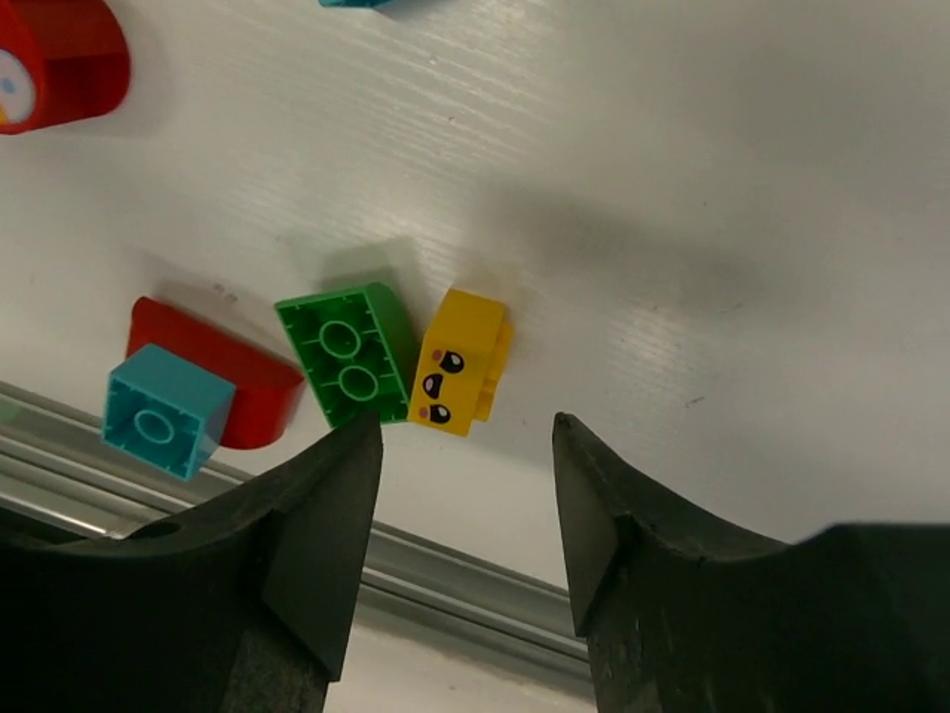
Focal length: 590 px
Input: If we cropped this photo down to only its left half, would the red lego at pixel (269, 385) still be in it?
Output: Yes
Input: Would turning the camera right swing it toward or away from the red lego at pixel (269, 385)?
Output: Away from
